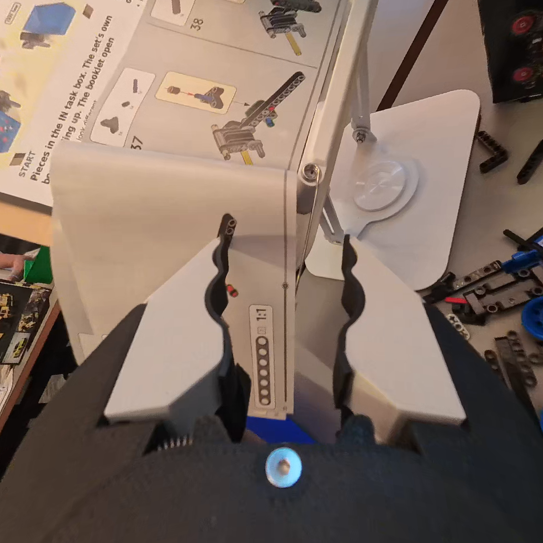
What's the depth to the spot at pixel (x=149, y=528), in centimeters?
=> 4.4 centimeters
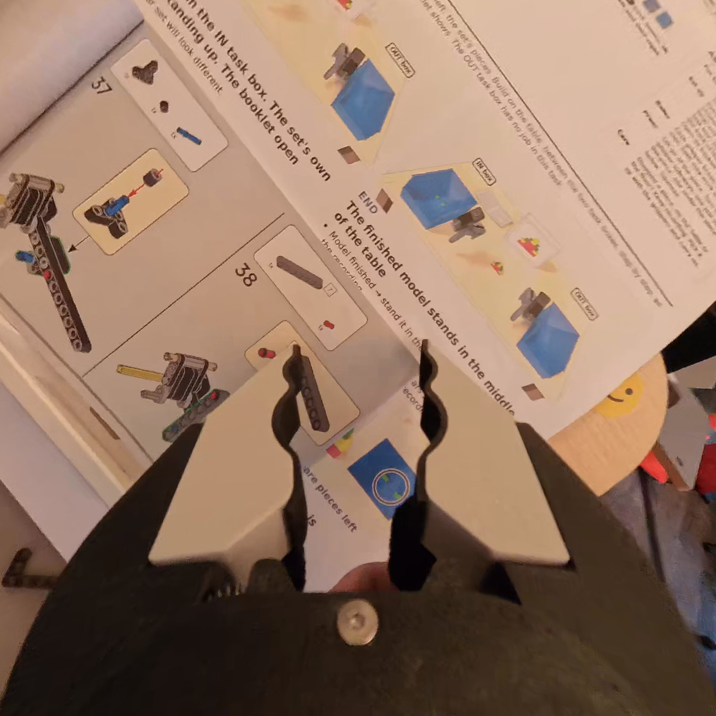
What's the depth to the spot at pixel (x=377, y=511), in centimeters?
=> 15.5 centimeters
